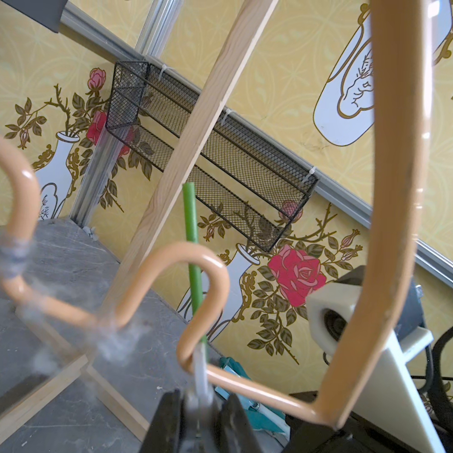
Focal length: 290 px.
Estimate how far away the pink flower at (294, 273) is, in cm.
61.3
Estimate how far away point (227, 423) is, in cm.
7.9
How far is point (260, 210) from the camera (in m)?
0.62
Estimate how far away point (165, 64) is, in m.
0.64
